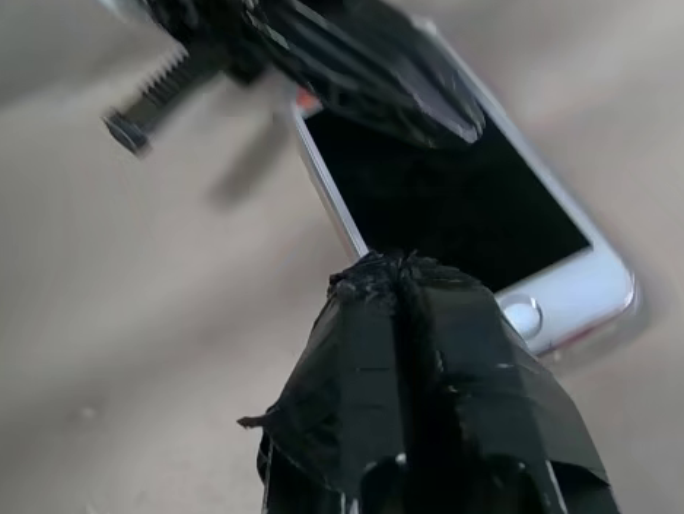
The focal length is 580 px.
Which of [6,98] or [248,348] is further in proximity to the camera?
[6,98]

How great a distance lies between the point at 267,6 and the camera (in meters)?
0.141

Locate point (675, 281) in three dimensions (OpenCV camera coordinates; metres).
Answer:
(0.080, 0.006, 0.137)

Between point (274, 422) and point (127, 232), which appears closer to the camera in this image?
point (274, 422)

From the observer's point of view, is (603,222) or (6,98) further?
(6,98)

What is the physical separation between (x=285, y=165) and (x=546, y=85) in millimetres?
84

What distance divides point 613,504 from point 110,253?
17.4 centimetres

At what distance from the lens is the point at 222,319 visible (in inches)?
6.73

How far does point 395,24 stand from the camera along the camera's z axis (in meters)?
0.145

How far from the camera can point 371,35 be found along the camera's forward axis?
0.462 feet

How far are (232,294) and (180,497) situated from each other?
0.057 metres

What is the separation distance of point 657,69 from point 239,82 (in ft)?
0.442

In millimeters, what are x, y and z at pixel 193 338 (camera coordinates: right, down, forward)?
(-44, 24, 171)

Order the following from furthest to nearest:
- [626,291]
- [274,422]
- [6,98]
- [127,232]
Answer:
[6,98] > [127,232] > [626,291] > [274,422]

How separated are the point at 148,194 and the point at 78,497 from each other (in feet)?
0.318

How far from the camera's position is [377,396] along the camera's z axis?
0.061m

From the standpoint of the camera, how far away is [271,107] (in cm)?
19.9

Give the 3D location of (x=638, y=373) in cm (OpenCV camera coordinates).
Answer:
(6.7, 2.6, 13.2)

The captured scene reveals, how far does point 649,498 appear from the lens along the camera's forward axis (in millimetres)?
122

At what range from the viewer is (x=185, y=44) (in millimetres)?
164

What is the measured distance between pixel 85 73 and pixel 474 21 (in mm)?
161

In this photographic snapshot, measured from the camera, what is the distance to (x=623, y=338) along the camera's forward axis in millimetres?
136

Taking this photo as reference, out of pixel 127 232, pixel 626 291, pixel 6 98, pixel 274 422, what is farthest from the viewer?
pixel 6 98
